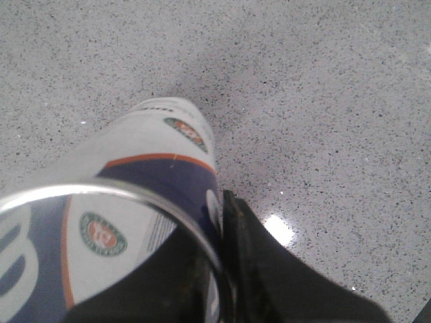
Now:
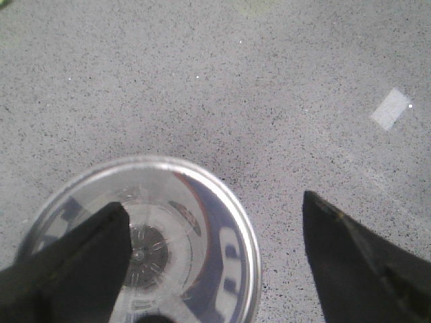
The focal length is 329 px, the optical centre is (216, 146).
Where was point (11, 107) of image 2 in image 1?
[55, 15]
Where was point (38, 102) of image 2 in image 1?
[80, 9]
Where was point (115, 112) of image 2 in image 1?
[154, 16]
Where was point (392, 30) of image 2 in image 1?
out of view
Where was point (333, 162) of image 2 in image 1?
[384, 62]
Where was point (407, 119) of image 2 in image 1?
out of view
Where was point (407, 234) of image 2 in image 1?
out of view
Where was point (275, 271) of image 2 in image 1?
[318, 169]
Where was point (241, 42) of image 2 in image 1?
out of view
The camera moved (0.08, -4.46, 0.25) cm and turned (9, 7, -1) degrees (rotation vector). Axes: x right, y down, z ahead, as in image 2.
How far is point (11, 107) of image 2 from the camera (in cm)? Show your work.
Same point in image 1: (55, 15)
Lens distortion: small
Corrected for the turn = (55, 15) rotated by (-9, -7, 1) degrees = (14, 62)
Disparity in y = 62 - 107 = -45 px
Pixels from centre = 62 - 146 = -84 px
Depth = (focal length * move down - pixels from centre * move ahead) / disparity = (329 * (-4.46) - (-84) * 0.25) / (-45) = (-1467.34 - (-21)) / (-45) = -1446.34 / (-45) = 32.1 cm
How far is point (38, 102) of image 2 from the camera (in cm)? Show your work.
Same point in image 1: (80, 9)
Lens distortion: small
Corrected for the turn = (80, 9) rotated by (-9, -7, 1) degrees = (41, 58)
Disparity in y = 58 - 102 = -44 px
Pixels from centre = 58 - 146 = -88 px
Depth = (focal length * move down - pixels from centre * move ahead) / disparity = (329 * (-4.46) - (-88) * 0.25) / (-44) = (-1467.34 - (-22)) / (-44) = -1445.34 / (-44) = 32.8 cm
